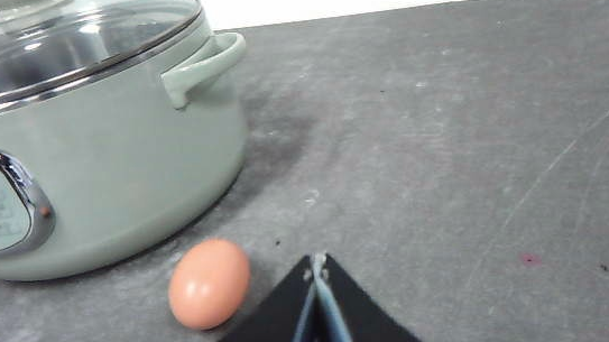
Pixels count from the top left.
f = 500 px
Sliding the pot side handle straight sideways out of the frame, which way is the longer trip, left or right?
right
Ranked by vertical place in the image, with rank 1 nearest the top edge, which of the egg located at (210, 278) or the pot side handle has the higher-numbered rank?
the egg
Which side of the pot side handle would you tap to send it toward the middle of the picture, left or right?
left
